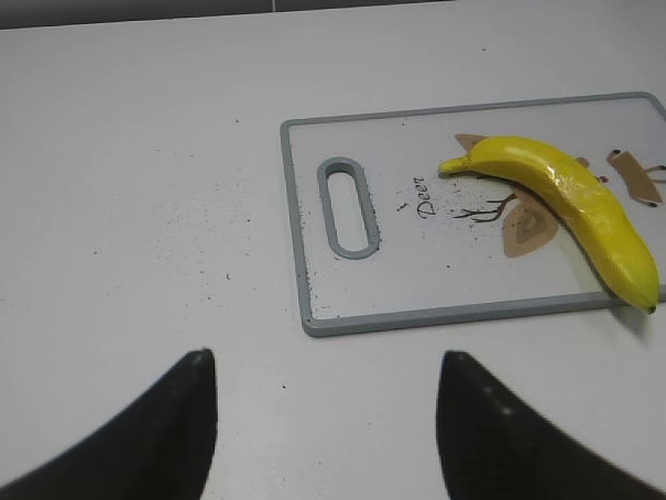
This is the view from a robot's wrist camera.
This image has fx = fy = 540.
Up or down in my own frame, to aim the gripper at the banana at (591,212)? Down.
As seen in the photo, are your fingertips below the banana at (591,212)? Yes.
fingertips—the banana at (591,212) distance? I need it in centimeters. Roughly 34.0 cm.
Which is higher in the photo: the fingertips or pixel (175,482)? The fingertips.
